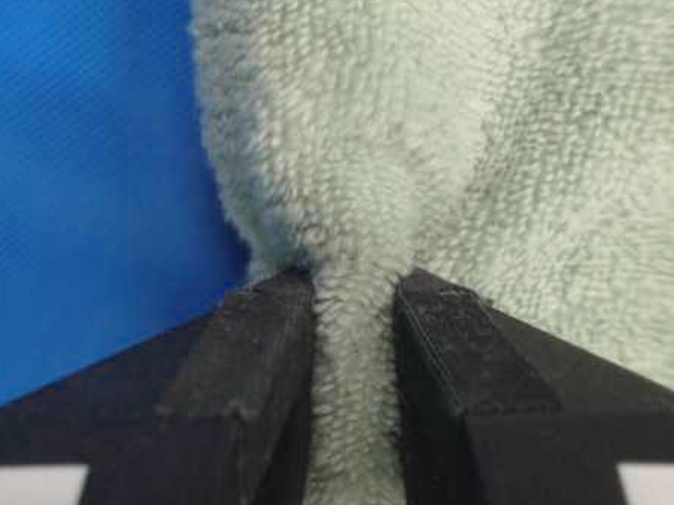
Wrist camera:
The range from the camera to the bath towel at (x=468, y=93) is 143 millimeters.
The point at (x=355, y=126) and the bath towel at (x=468, y=93) sit about 21 millimeters from each other.
Of the point at (x=15, y=329) and the point at (x=524, y=331), the more remote from the camera is the point at (x=15, y=329).
The picture puts the point at (x=645, y=414) at a depth of 87 millimeters.
The point at (x=565, y=392) and the point at (x=355, y=126) differ in depth, and the closer of them is the point at (x=565, y=392).
The range from the camera to the point at (x=383, y=140) is 135 millimeters.
In camera coordinates, the point at (x=648, y=123) has a depth of 152 millimeters.
